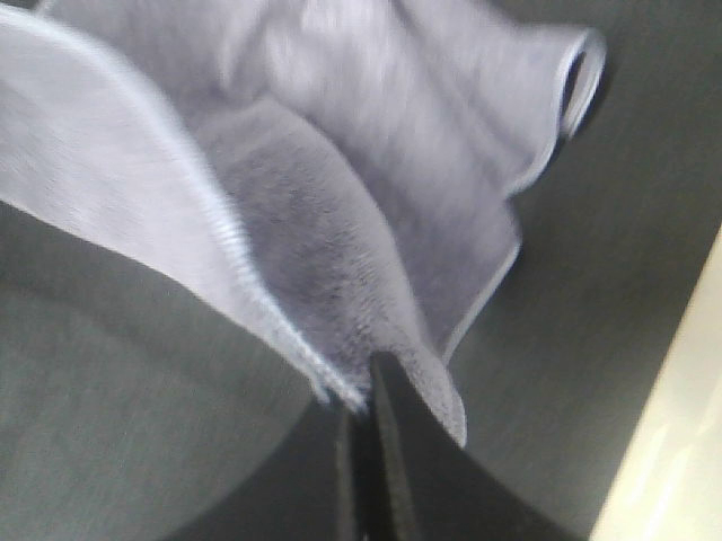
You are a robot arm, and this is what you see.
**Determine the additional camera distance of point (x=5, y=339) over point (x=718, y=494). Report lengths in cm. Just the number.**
8.6

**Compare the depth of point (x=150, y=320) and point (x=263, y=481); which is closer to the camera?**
point (x=263, y=481)

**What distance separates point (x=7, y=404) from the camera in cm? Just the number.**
36.5

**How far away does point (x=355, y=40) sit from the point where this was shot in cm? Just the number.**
32.3

